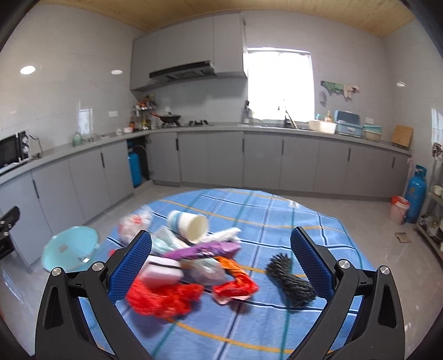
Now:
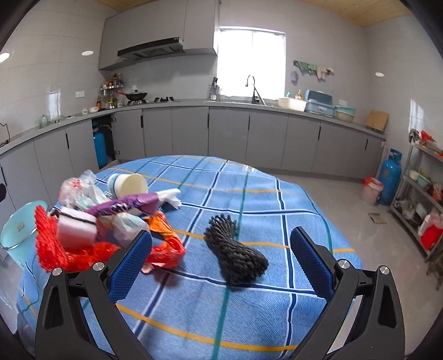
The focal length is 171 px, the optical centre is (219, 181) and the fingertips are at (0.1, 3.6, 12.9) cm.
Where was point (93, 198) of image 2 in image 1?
[168, 241]
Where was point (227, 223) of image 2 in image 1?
[285, 260]
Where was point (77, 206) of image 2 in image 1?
[155, 250]
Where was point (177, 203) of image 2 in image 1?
[238, 241]
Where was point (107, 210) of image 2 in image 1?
[192, 256]
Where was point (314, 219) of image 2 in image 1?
[350, 252]
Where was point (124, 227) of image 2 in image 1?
[203, 268]
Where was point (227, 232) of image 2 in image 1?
[286, 268]
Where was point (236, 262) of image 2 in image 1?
[299, 293]
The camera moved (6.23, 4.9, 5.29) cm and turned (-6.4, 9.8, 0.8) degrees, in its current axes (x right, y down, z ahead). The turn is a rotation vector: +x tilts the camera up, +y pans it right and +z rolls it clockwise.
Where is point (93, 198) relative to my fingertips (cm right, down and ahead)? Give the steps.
In image 1: (168, 241)
Lens distortion: too large to triangulate
Depth: about 21.2 cm
Right of the camera: about -19.4 cm
Down from the camera: about 2.6 cm
From the fingertips = (right, down, depth) - fingertips = (-19.4, 2.6, 21.2) - (0.1, 3.6, 12.9) = (-19.5, -1.0, 8.3) cm
If I closed now, would that point be between the fingertips? no
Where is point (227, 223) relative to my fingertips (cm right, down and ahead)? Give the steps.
In image 1: (285, 260)
Lens distortion: too large to triangulate
Depth: about 24.9 cm
Right of the camera: about 1.2 cm
Down from the camera: about 6.3 cm
From the fingertips = (right, down, depth) - fingertips = (1.2, 6.3, 24.9) - (0.1, 3.6, 12.9) = (1.1, 2.7, 12.0) cm
If I closed now, would that point be between the fingertips? no
